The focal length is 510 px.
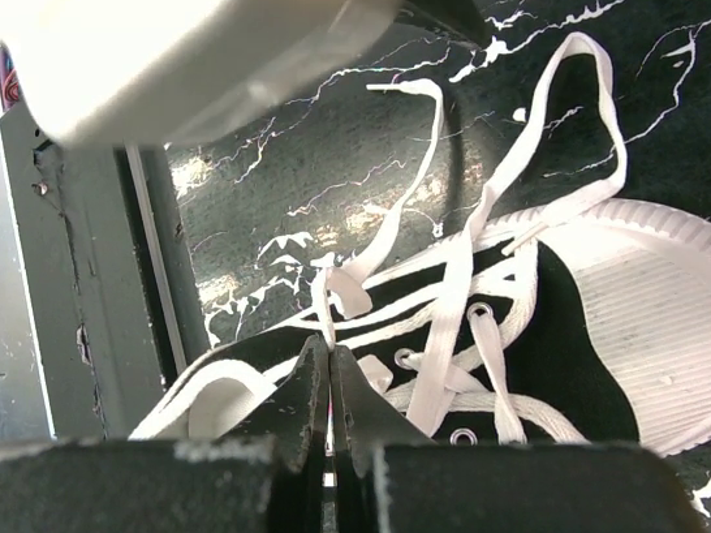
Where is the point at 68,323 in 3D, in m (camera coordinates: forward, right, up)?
(0.349, -0.203, -0.040)

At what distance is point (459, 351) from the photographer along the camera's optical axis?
172mm

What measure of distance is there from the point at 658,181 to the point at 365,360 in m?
0.13

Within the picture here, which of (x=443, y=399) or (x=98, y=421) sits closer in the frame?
(x=443, y=399)

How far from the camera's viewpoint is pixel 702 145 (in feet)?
0.61

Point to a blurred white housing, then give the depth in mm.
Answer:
(163,34), 46 mm

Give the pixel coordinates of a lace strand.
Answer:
[350,293]

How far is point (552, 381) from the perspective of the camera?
6.40 inches

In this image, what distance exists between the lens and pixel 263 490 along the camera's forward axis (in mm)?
37

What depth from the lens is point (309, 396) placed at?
98 millimetres

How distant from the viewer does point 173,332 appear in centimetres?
31.3

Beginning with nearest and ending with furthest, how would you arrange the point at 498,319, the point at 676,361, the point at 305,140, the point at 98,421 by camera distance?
the point at 676,361, the point at 498,319, the point at 305,140, the point at 98,421

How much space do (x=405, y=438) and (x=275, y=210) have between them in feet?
0.68

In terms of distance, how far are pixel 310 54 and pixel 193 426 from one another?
0.22 metres

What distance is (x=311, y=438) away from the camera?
3.10 inches

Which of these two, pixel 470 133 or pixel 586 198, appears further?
pixel 470 133

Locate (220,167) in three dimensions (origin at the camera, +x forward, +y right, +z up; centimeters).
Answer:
(29.2, -7.8, 5.7)

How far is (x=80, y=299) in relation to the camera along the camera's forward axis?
0.34m

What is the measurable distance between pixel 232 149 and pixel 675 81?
0.689 feet
